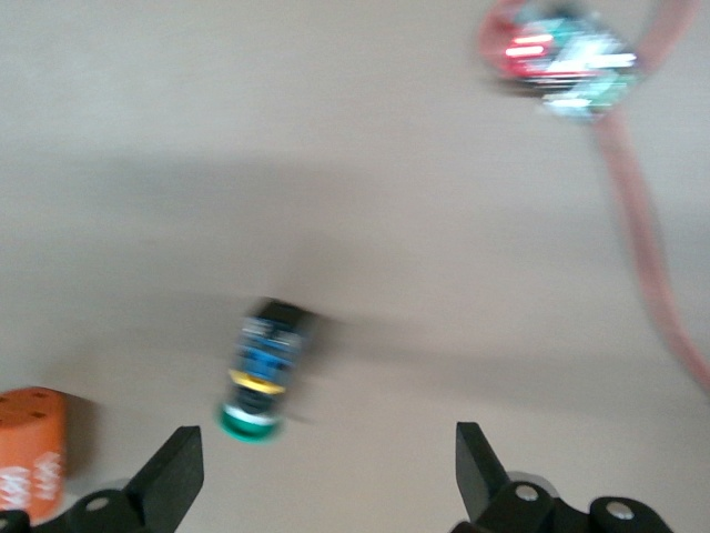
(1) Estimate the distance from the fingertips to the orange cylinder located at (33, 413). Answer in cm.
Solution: 22.9 cm.
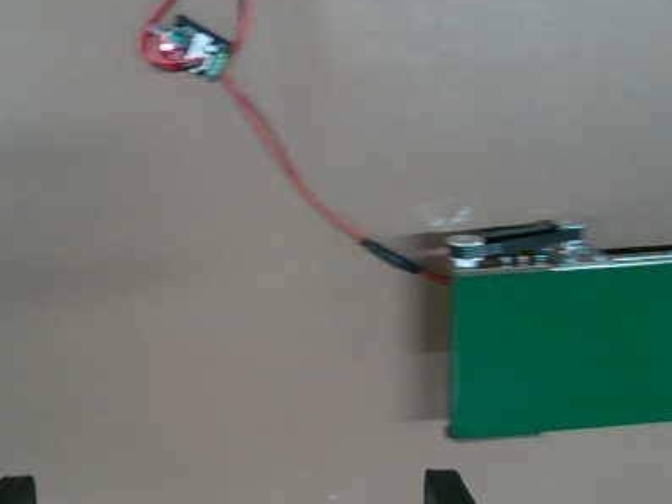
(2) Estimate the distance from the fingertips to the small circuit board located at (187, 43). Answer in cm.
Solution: 42.5 cm.
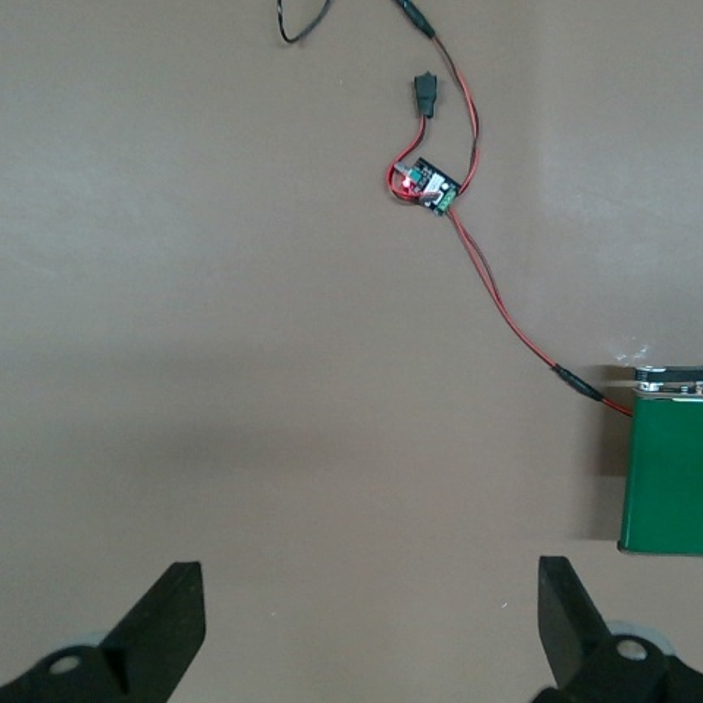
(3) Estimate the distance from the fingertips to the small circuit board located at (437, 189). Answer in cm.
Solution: 43.9 cm.
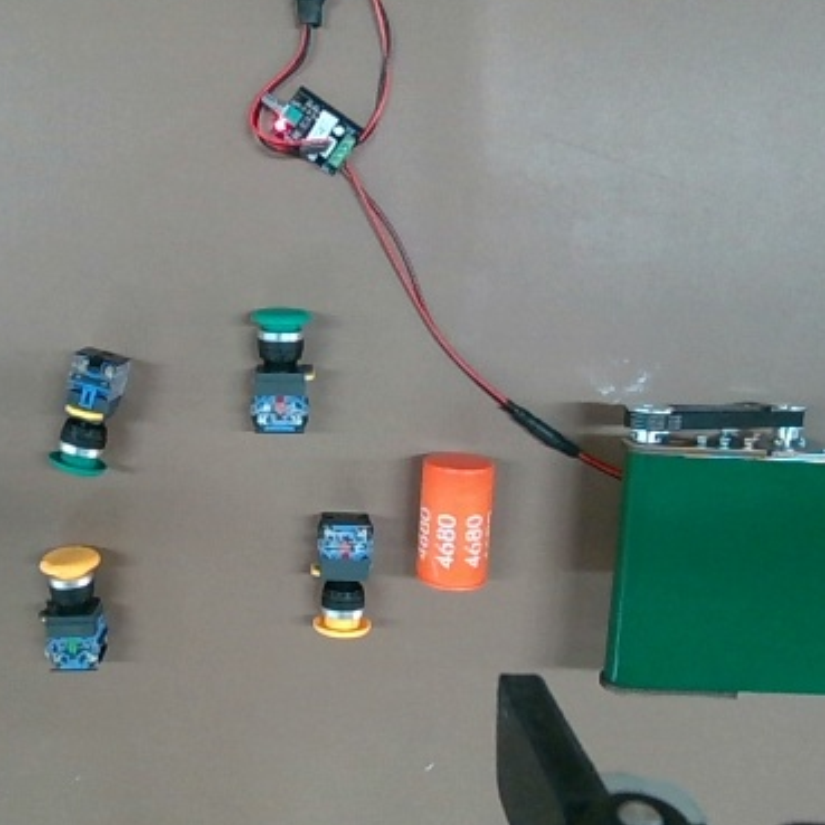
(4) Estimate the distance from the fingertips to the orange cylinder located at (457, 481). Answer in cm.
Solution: 39.4 cm.
